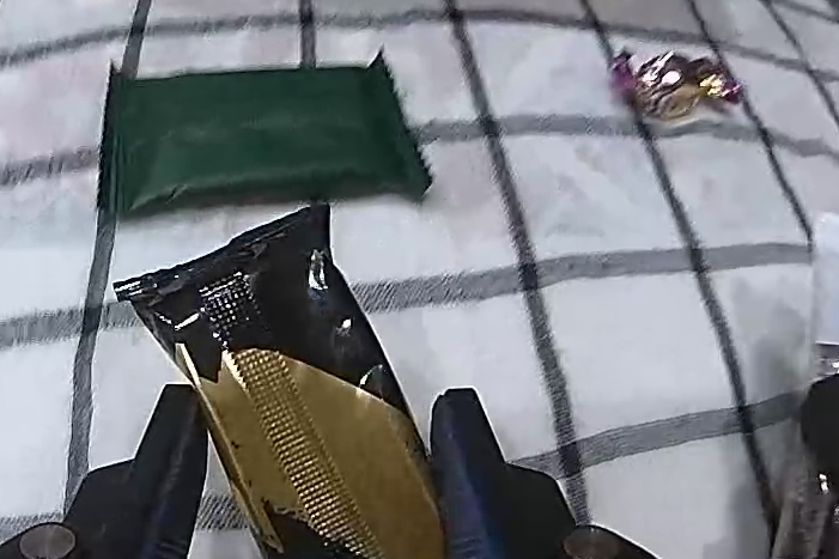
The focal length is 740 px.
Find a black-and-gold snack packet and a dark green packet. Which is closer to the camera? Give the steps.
Black-and-gold snack packet: at (310, 420), depth ≈ 11.6 cm
Dark green packet: at (269, 134), depth ≈ 20.7 cm
Comparison: 11.6 < 20.7
Closer to the camera: black-and-gold snack packet
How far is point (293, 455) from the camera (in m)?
0.114
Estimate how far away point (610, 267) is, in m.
0.209
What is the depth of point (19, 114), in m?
0.215
